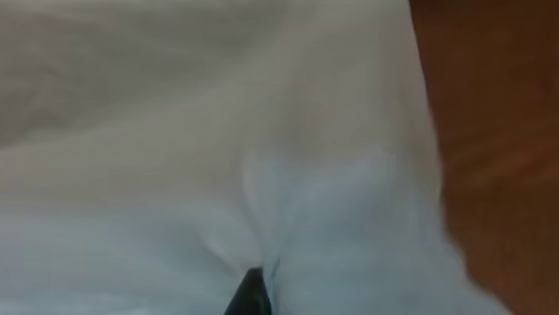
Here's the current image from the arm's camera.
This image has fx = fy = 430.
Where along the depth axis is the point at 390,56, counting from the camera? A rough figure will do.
roughly 16 inches

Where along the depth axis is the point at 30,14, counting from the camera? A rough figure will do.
roughly 17 inches

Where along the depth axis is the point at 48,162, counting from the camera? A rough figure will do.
roughly 16 inches

